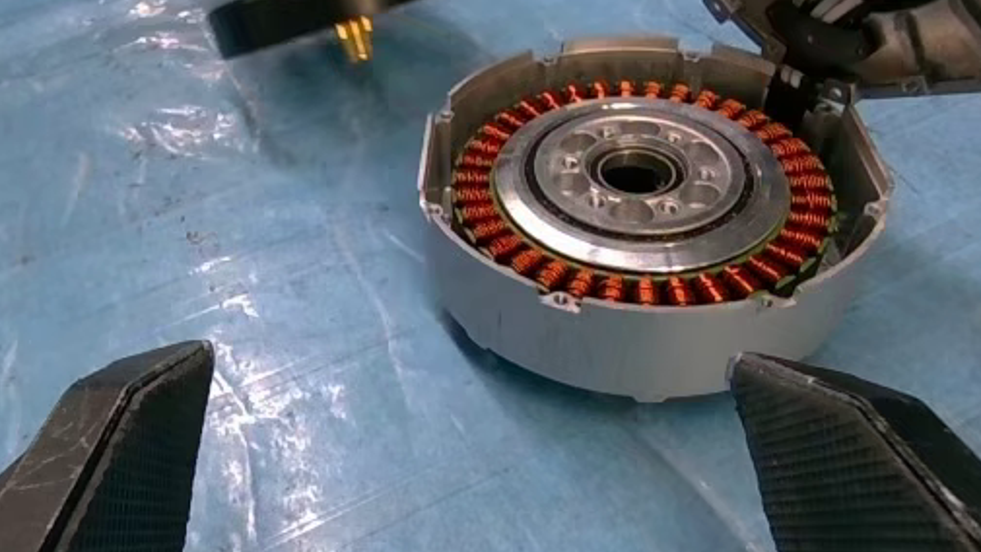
(1) Does the round motor housing @ (645, 191) stretch wider than 40 millimeters?
Solution: Yes.
(2) distance camera the round motor housing @ (645, 191)
Answer in a sentence.
Solution: The depth is 171 millimeters.
